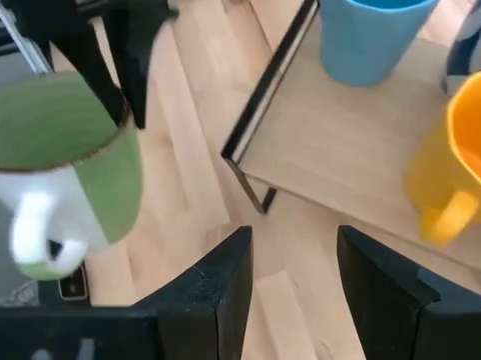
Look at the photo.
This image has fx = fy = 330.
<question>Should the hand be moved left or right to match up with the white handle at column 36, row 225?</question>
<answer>left</answer>
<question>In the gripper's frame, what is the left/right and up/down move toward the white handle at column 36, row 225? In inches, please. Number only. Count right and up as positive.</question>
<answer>[-4.9, -0.8]</answer>
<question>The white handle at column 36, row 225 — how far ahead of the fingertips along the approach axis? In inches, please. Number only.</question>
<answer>1.8</answer>
